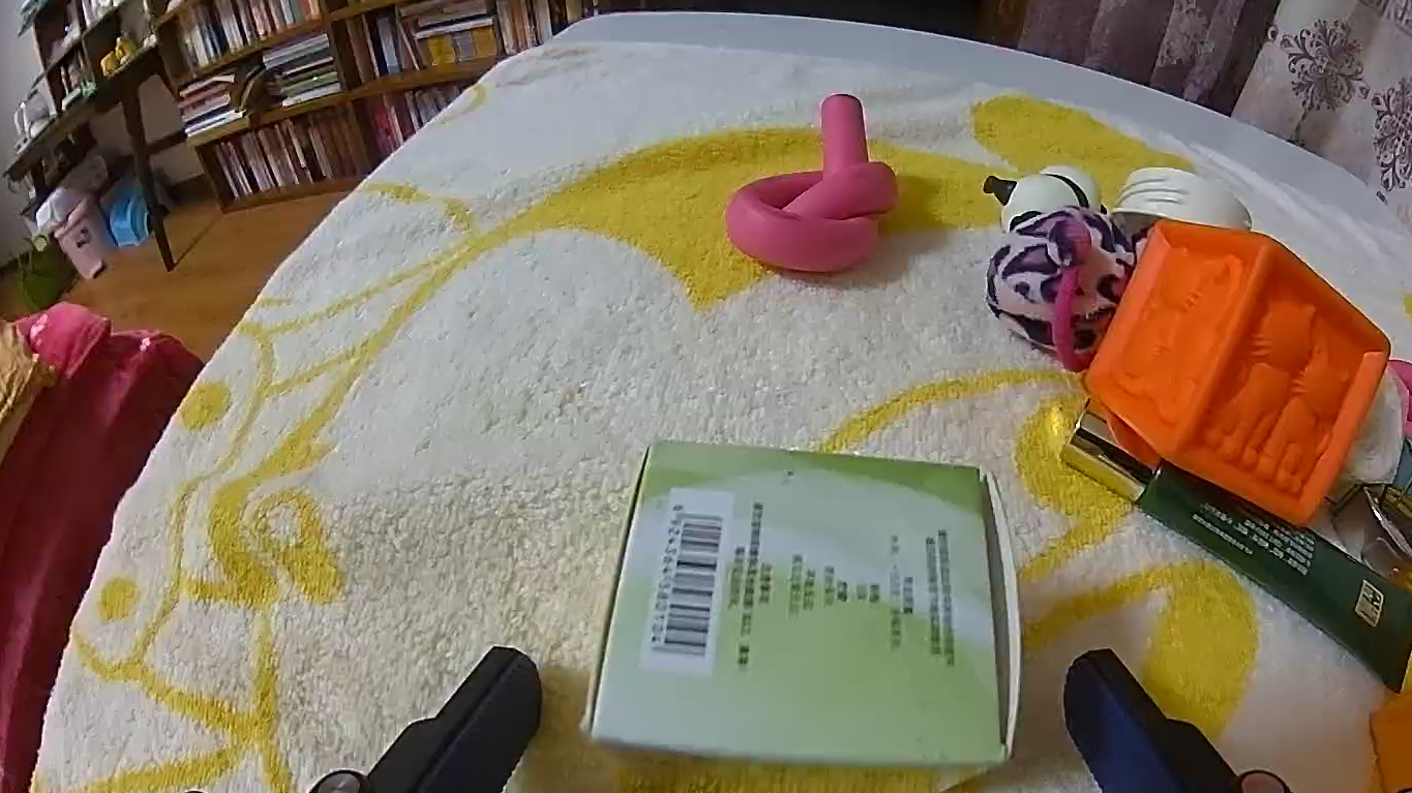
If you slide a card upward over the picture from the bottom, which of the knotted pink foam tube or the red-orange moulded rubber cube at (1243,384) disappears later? the knotted pink foam tube
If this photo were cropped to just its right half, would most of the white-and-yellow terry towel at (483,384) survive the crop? no
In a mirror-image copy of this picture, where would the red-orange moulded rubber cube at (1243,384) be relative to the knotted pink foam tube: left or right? left
